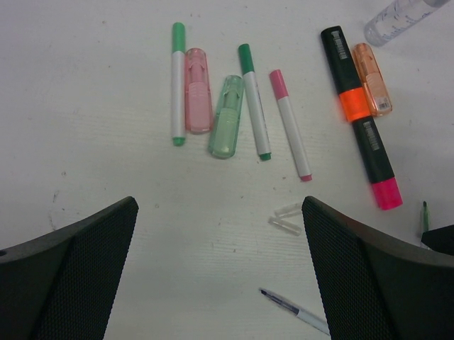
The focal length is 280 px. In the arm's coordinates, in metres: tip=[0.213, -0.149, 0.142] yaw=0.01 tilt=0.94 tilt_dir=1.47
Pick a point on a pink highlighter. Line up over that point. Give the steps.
Pink highlighter: at (197, 88)
Going straight down, the gripper lands at: (201, 207)
Gap right in the image ≈ -0.007 m
Gap up in the image ≈ 0.118 m
Image right, in the arm's axes = (cos(yaw), sin(yaw)) = (cos(0.01), sin(0.01)) = (1.000, 0.010)
Image up, in the arm's axes = (-sin(yaw), cos(yaw)) = (-0.010, 1.000)
Move = gap right * image right + gap up * image up = -0.007 * (1.000, 0.010) + 0.118 * (-0.010, 1.000) = (-0.008, 0.118) m
Target = tip + move = (0.213, -0.149) + (-0.008, 0.118) = (0.205, -0.031) m
Distance to move = sqrt((-0.008)^2 + 0.118^2) = 0.118 m
Lined up to begin with (within 0.02 m)? 0.118 >= 0.02, so no
